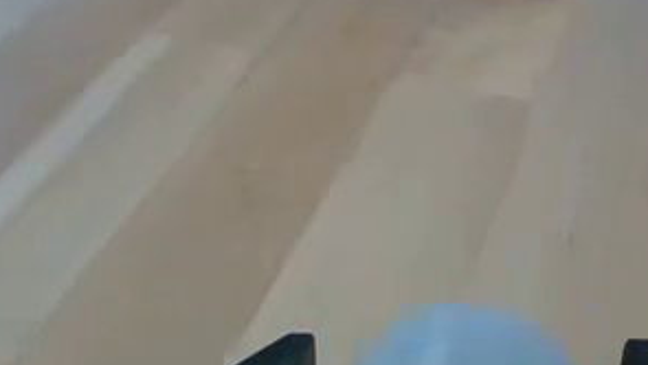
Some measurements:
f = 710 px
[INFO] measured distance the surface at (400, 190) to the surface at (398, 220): 0.012 meters
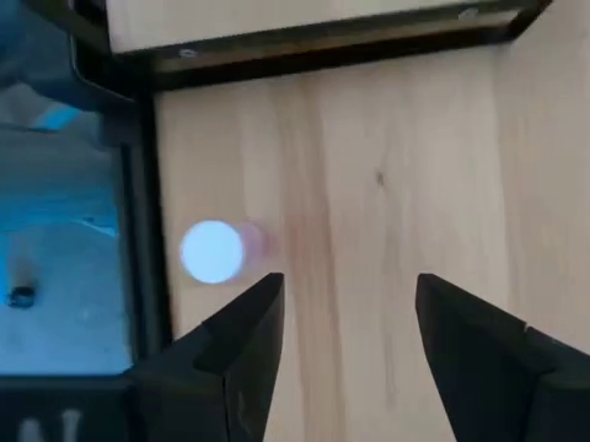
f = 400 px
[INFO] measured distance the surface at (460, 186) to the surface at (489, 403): 0.157 meters
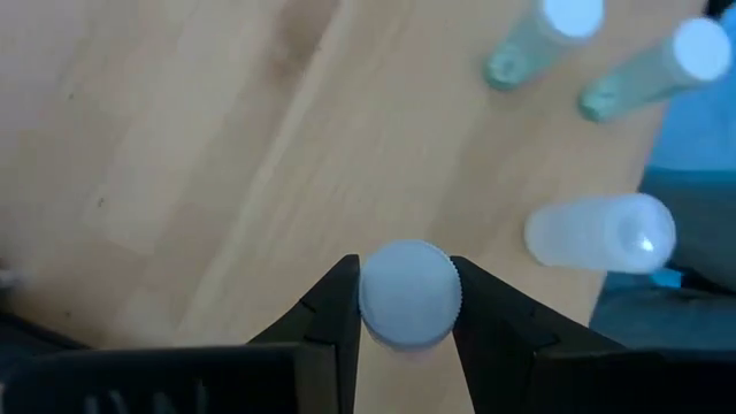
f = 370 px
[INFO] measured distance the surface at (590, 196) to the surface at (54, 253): 0.307 meters
